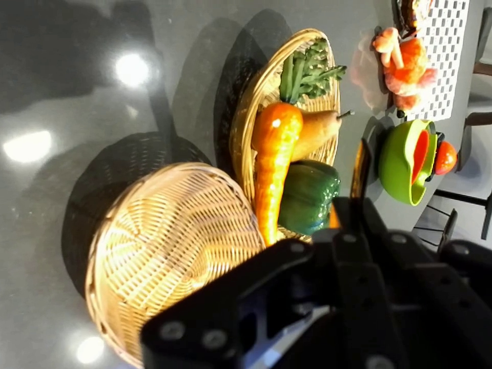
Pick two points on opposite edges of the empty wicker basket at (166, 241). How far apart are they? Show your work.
Real size ≈ 14.4 cm
Edge pixels: (92, 320), (233, 180)
Size in pixels = sqrt((233 - 92)^2 + (320 - 180)^2) = 199 px
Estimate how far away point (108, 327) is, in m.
0.260
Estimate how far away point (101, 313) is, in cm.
25.6
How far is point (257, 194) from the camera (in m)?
0.348
